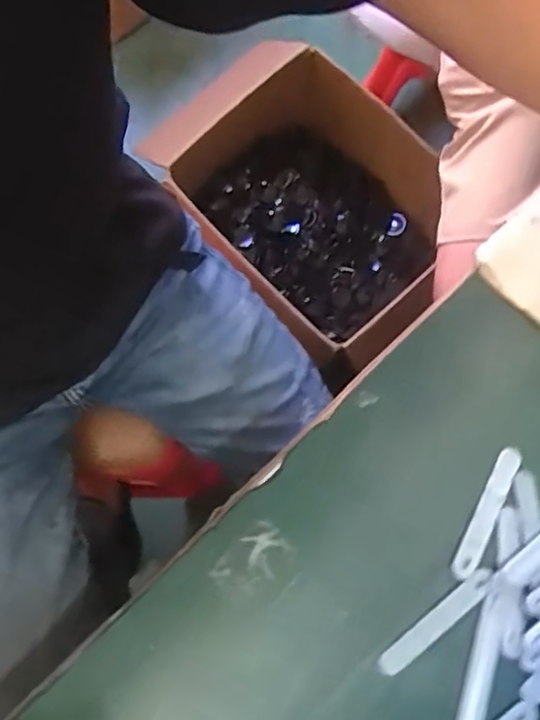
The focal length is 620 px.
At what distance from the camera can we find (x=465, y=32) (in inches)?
13.65

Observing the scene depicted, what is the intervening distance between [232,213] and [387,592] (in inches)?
30.03

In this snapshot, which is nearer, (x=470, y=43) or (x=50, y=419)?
(x=470, y=43)

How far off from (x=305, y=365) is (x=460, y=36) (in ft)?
1.256

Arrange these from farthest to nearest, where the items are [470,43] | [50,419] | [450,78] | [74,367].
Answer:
1. [450,78]
2. [50,419]
3. [74,367]
4. [470,43]

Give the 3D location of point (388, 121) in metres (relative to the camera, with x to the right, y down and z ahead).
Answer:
(0.183, -0.367, 0.950)

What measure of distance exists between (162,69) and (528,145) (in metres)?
0.814

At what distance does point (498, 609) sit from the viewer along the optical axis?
1.355 ft

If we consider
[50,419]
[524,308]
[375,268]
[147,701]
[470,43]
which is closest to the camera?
[470,43]

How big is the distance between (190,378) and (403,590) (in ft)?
0.912

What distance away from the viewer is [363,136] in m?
1.013

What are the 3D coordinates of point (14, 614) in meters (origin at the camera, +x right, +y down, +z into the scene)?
(-0.213, 0.212, 0.514)

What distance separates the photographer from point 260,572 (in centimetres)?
41.8

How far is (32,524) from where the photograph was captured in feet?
1.791

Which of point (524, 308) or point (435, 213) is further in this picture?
point (435, 213)

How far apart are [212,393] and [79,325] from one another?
0.149m

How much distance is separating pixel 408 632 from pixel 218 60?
108.8 cm

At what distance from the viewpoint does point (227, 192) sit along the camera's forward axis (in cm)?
103.0

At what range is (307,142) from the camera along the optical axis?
108.4cm

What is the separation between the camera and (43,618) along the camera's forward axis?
0.517 metres

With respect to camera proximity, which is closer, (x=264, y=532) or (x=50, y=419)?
(x=264, y=532)

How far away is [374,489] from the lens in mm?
434

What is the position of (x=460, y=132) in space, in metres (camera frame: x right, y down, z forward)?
(0.216, -0.258, 0.700)
